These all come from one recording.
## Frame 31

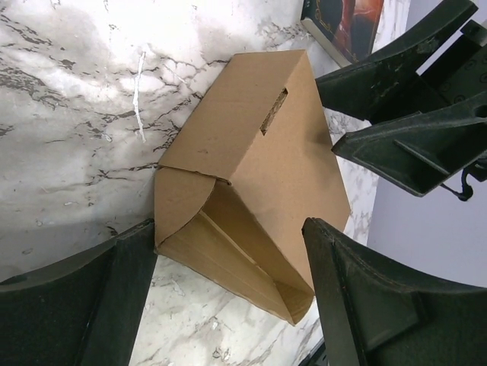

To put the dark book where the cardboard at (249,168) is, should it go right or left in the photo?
Left.
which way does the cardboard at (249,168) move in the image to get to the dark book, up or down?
Up.
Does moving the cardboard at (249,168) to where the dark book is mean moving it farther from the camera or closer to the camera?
Farther.
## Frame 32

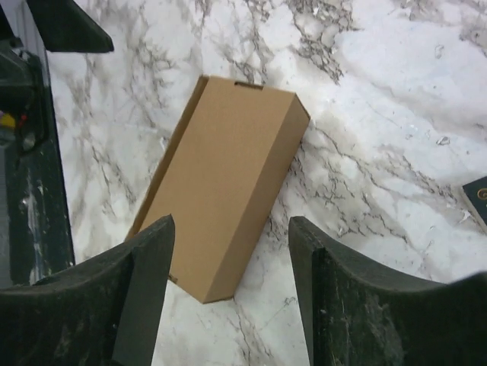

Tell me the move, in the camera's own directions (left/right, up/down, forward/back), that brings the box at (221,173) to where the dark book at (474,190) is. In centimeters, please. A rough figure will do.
18 centimeters to the right, 1 centimeter down, 4 centimeters back.
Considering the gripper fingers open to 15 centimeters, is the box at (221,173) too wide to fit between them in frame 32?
No.
